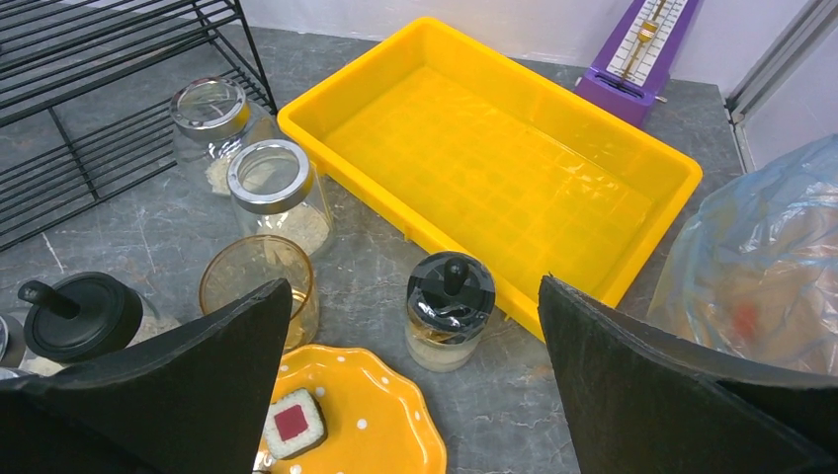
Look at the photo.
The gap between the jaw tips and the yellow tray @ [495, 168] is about 0.36 m.
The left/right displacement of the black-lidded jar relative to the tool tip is 0.02 m to the right.
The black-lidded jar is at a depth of 0.29 m.
